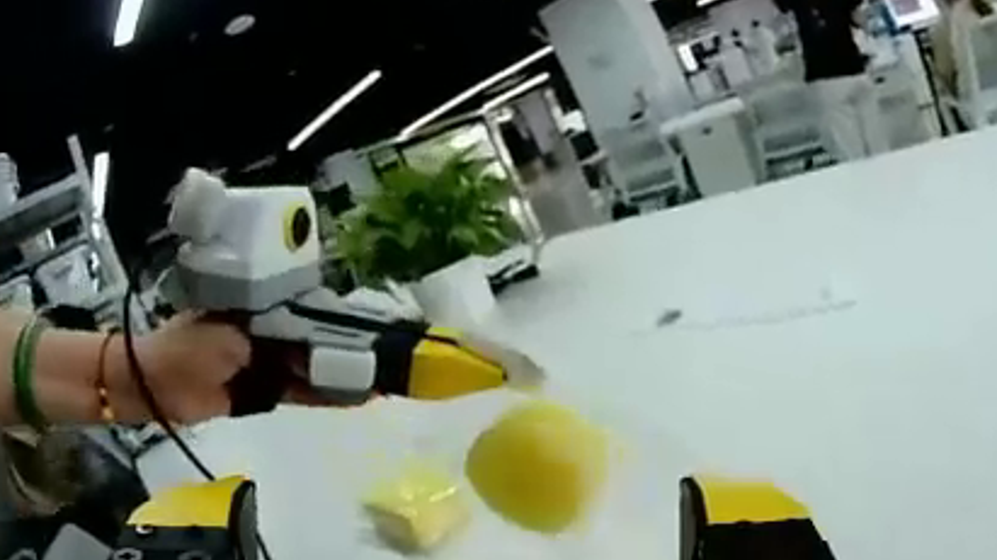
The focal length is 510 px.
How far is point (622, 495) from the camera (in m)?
0.362
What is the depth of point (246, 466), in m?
0.739
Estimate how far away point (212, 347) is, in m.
0.246
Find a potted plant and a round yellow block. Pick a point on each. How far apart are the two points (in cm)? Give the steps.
Potted plant: pixel (428, 231), depth ≈ 88.7 cm
Round yellow block: pixel (542, 461), depth ≈ 24.4 cm
Gap in the image plane ≈ 18.6 cm
Depth gap = 88.7 - 24.4 = 64.3 cm
Total distance = sqrt(gap in the image plane^2 + depth gap^2) = sqrt(18.6^2 + 64.3^2) = 66.9 cm
